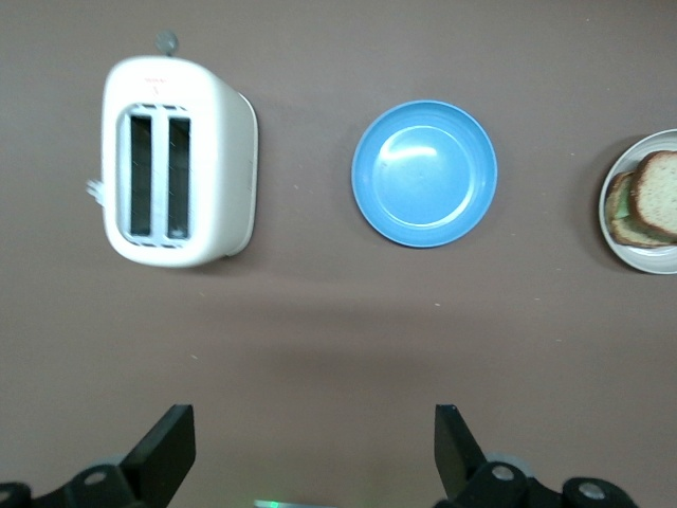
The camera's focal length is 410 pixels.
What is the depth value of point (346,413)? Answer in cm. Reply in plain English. Around 63.9 cm.
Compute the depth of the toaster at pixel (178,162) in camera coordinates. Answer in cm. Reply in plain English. Roughly 45.2 cm from the viewpoint.
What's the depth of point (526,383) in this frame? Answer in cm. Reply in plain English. I'd say 62.4 cm.
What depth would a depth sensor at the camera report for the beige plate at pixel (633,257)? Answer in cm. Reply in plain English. Estimated at 58.1 cm.
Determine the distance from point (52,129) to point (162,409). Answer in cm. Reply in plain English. Around 45.0 cm, point to point.
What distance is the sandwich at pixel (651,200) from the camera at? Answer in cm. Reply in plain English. Maybe 51.5 cm.
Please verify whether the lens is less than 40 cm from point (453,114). no
